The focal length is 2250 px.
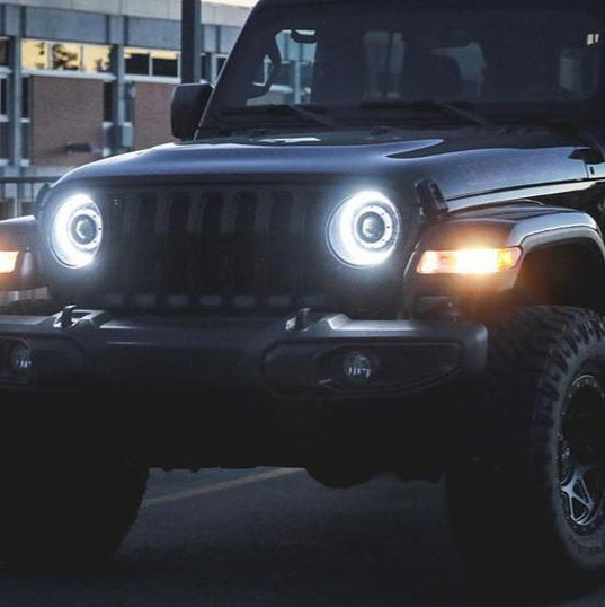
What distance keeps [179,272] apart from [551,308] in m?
1.27

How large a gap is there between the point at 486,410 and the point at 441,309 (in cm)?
36

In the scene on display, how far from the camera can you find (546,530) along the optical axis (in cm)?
733

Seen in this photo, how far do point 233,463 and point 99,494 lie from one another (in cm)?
87

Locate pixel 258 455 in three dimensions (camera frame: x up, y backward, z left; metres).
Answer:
(-0.51, -7.59, 0.15)

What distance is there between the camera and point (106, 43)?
74.4 meters

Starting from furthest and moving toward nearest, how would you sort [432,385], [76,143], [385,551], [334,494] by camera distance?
[76,143]
[334,494]
[385,551]
[432,385]

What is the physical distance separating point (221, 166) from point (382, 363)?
0.97 m

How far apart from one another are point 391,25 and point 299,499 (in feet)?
7.62

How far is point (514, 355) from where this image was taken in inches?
288

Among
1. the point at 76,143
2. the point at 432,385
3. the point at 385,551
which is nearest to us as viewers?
the point at 432,385

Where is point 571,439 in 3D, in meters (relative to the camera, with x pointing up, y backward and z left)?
(-0.47, -7.73, -0.93)

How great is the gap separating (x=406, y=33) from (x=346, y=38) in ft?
0.96

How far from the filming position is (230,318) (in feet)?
24.3

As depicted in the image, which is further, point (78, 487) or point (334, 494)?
point (334, 494)

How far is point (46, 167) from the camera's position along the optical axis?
73473mm

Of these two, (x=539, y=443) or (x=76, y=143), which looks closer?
(x=539, y=443)

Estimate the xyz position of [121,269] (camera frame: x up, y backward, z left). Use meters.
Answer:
(0.12, -7.67, 0.62)

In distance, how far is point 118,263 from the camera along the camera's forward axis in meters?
7.67

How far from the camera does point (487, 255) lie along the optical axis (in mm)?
7230

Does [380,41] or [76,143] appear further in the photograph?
[76,143]

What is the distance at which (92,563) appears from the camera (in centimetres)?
843

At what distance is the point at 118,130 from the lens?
77.7 m
